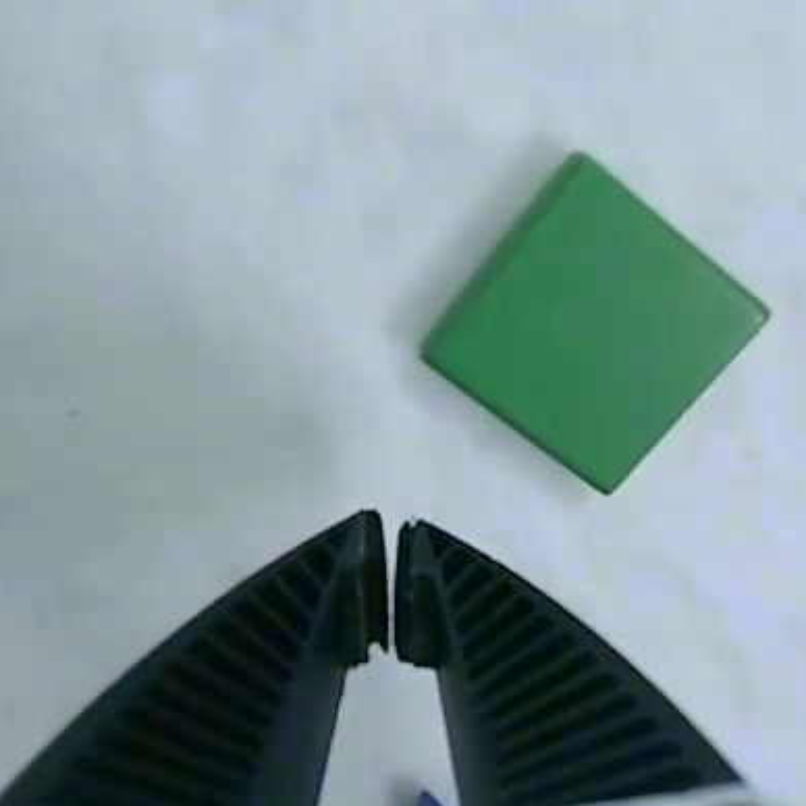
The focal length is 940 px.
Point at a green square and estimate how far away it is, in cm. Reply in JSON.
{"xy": [597, 320], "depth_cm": 13.5}
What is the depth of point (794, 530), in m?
0.153
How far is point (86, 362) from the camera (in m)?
0.147
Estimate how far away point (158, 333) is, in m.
0.146
